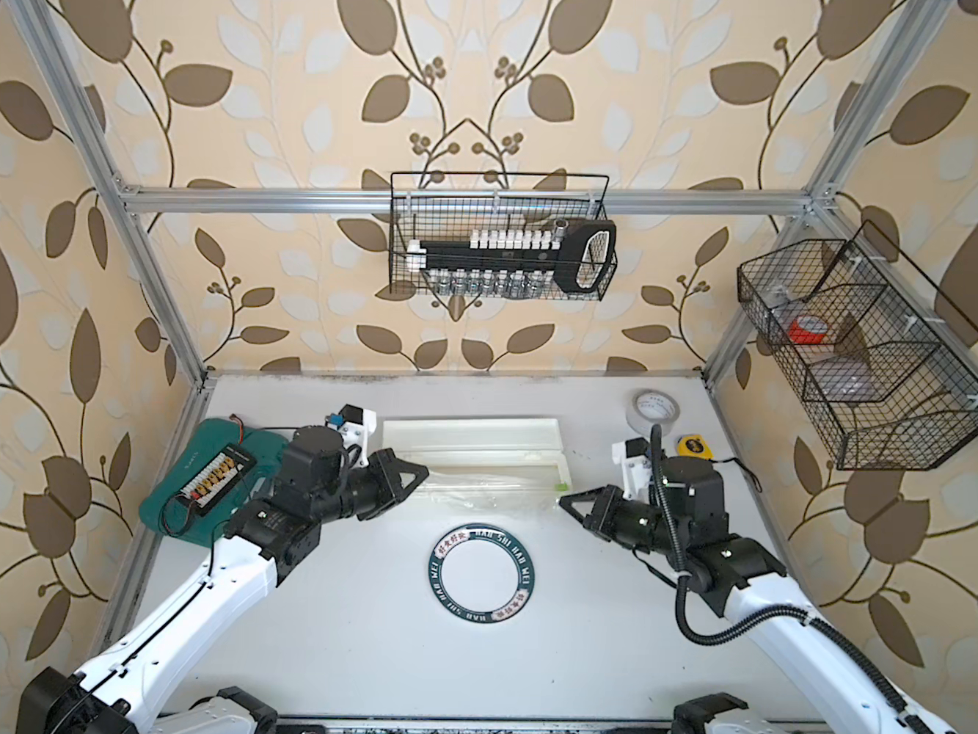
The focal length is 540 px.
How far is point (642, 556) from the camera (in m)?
0.687
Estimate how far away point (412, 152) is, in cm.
88.4
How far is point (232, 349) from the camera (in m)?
1.220
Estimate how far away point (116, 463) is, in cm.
96.9
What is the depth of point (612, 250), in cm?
85.3
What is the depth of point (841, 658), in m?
0.472
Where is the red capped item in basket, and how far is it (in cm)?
(803, 329), 82.1 cm
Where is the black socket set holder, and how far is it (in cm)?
(576, 258), 85.8 cm
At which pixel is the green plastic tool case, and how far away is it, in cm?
(163, 511), 93.7 cm
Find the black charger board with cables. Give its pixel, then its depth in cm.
(206, 488), 96.2 cm
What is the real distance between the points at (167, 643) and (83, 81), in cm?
84.8
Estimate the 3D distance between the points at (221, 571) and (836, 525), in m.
0.968
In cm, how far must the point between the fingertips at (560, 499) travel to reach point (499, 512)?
9.3
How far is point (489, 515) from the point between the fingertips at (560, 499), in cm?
10.9
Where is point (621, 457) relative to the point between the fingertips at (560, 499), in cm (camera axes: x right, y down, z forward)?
7.0, -6.5, -5.4
